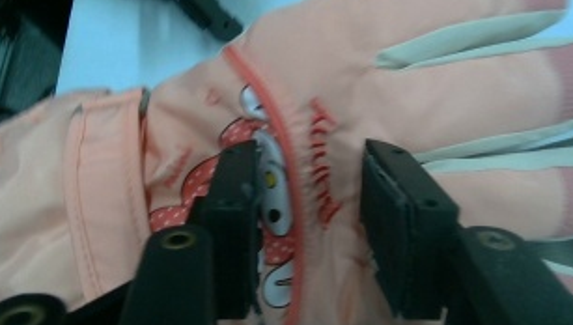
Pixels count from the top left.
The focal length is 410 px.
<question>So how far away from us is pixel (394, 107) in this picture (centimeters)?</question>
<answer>9.6 centimeters.</answer>
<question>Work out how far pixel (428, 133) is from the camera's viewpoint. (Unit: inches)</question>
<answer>3.7 inches.</answer>
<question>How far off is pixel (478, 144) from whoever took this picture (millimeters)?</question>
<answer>95 millimeters.</answer>
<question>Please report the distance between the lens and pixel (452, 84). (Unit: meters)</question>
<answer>0.096 meters.</answer>
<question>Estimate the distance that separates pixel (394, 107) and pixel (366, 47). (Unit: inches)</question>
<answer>0.7 inches.</answer>
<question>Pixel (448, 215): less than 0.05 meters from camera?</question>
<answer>No.</answer>
